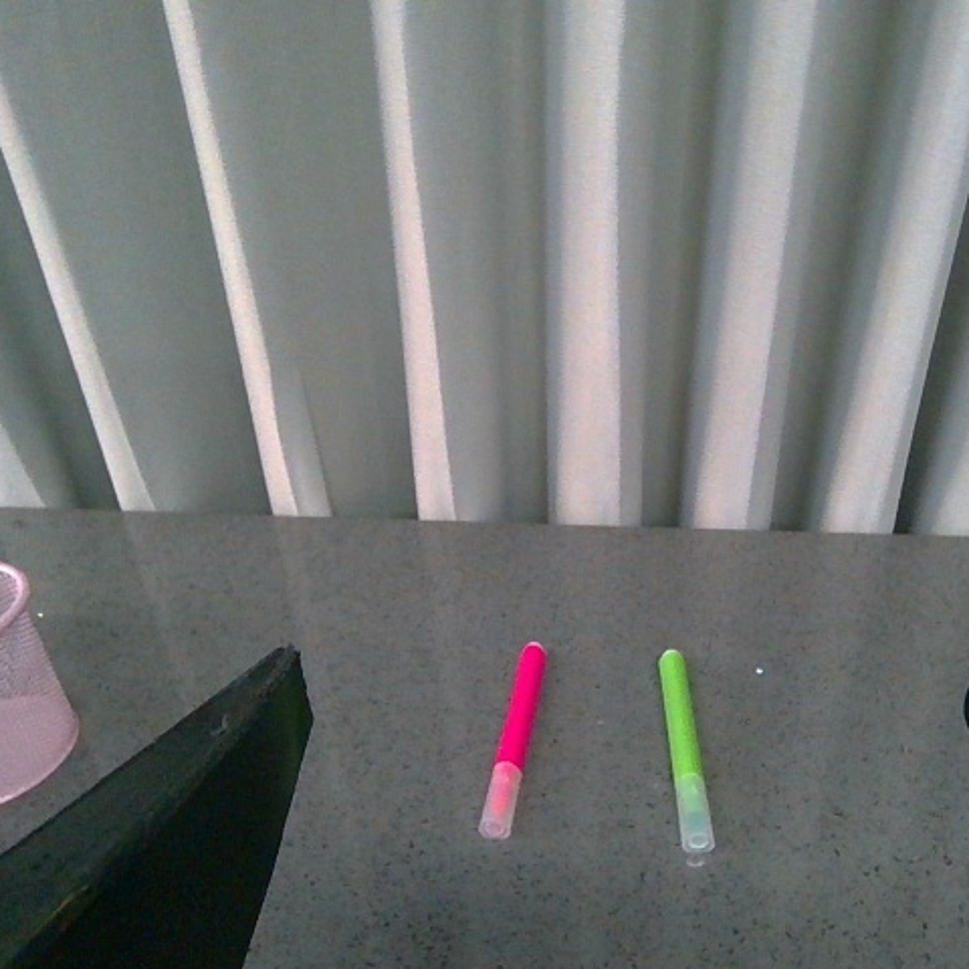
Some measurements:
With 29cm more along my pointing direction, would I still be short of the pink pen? no
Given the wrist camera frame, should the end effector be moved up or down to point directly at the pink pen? down
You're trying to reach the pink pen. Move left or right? left
